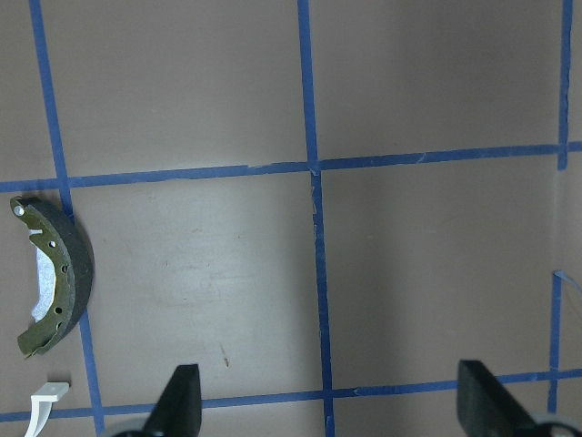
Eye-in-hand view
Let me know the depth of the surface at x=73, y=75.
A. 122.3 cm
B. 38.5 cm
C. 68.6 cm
B. 38.5 cm
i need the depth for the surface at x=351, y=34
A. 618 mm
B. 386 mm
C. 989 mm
B. 386 mm
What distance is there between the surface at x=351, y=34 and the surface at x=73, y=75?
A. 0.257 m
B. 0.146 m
A. 0.257 m
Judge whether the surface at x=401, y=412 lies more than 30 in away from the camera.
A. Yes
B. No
B. No
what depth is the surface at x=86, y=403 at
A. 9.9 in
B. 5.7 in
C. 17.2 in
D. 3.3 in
C. 17.2 in
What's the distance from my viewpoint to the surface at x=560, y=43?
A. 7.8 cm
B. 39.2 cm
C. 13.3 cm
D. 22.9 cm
B. 39.2 cm
